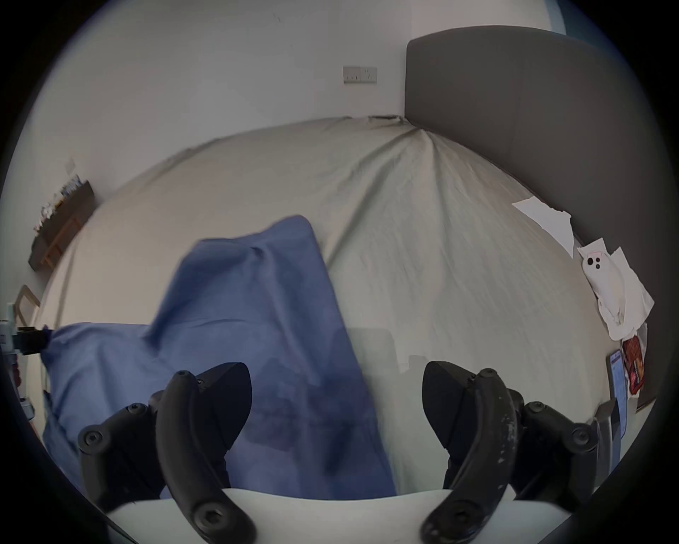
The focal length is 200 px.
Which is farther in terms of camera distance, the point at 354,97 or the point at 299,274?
the point at 354,97

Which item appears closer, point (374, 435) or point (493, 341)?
point (374, 435)

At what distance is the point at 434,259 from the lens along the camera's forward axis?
0.650 feet

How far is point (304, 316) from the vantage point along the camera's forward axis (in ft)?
0.64

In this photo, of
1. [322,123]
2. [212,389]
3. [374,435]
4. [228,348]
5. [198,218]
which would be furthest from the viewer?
[322,123]

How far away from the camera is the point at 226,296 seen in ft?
0.70

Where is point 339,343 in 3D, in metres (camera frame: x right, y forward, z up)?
(0.000, 0.147, -0.054)

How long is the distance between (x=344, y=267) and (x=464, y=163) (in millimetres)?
474

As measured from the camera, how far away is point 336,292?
17.7cm

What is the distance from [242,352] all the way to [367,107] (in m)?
1.19

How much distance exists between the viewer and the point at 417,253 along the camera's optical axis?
203mm

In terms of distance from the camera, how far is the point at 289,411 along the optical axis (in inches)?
4.61

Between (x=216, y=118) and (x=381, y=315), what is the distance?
1215 mm

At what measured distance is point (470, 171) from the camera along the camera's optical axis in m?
0.37

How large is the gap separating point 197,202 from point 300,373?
37.5 centimetres

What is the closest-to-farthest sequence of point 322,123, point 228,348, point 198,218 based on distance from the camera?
point 228,348
point 198,218
point 322,123

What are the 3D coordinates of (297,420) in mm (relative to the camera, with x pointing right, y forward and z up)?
(-29, 113, -103)

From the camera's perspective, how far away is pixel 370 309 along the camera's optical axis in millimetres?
165

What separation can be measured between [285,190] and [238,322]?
22.0 centimetres

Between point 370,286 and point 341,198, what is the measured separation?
156mm

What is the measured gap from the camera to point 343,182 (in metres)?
0.31

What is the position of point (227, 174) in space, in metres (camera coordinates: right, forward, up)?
(-0.266, 0.392, 0.234)
